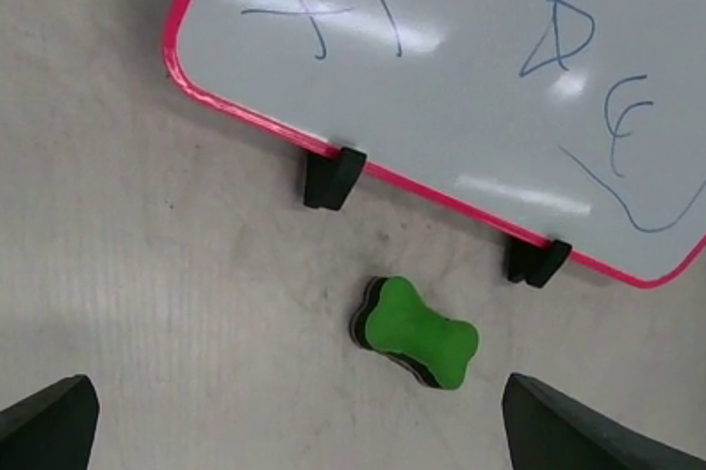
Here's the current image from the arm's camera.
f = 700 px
**Distance from the jaw tips to the whiteboard at (583, 57) along the approach axis? Reply in plain English.**
Looking down the gripper's axis, the fingertips are behind the whiteboard at (583, 57) by 22.2 centimeters.

**What is the depth value of the green eraser at (394, 324)? Reply in plain English.**
From the lens, the green eraser at (394, 324) is about 36.2 centimeters away.

**Is the whiteboard at (583, 57) positioned to the left or right of the gripper in this frame? Reply in plain English.**
Relative to my fingers, the whiteboard at (583, 57) is on my right.

**With respect to the gripper, is the green eraser at (394, 324) located on the left or on the right? Reply in plain English.**
Relative to the end effector, the green eraser at (394, 324) falls on the right.

